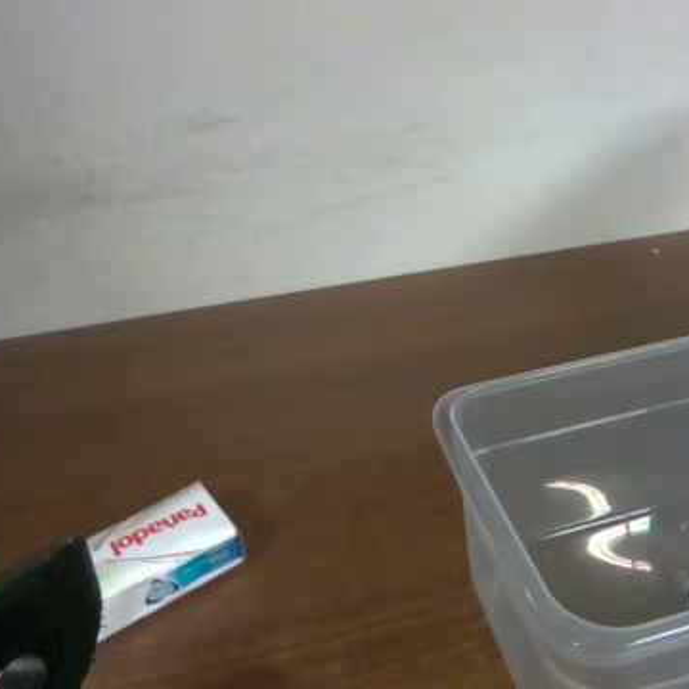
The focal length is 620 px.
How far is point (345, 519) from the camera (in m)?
0.343
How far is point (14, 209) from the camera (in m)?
0.535
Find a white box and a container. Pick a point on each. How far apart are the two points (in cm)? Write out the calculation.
White box: pixel (175, 546), depth ≈ 29.9 cm
Container: pixel (624, 450), depth ≈ 30.0 cm
Gap in the image plane ≈ 22.2 cm
Depth gap = 30.0 − 29.9 = 0.1 cm
Distance = √(gap in the image plane² + depth gap²) = √(22.2² + 0.1²) = 22.2 cm
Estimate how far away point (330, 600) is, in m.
0.298
